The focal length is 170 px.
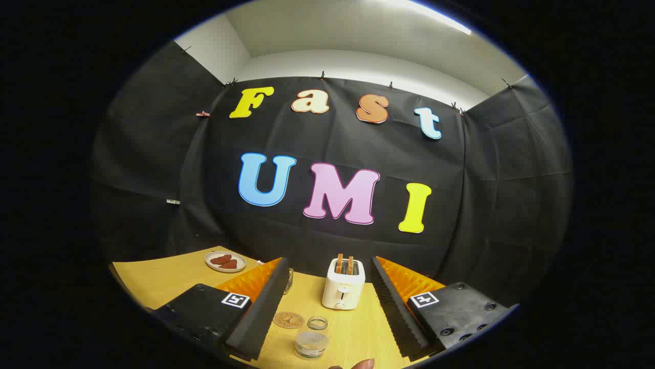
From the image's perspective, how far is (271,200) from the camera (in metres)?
0.821

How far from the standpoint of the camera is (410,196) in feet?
2.625

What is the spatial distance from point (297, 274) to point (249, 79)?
163.9cm

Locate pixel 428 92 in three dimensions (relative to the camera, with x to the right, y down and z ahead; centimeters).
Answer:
(73.3, -85.7, 89.6)

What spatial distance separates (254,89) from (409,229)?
4.821 ft

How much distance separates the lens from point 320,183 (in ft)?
2.658

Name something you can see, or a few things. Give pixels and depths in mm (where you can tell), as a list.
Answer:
- white toaster (343, 289): 426 mm
- plate (225, 261): 608 mm
- low clear cup-like container (311, 344)
- small clear glass ring (317, 323)
- wooden table (164, 279)
- round brown coaster (288, 320)

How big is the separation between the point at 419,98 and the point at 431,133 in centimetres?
33.6

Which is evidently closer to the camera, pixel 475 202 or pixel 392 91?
pixel 475 202

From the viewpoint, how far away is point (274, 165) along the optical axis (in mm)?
842

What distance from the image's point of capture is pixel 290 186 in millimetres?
822

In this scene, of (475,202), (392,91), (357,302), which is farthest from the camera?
(392,91)

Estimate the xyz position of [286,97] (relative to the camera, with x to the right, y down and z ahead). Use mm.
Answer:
(-294, -701, 903)

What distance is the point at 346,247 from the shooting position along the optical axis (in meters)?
0.777

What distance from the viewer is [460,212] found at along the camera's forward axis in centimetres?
77.0

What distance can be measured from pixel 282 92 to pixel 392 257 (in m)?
1.328

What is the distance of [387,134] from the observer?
84.4 centimetres

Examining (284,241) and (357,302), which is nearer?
(357,302)
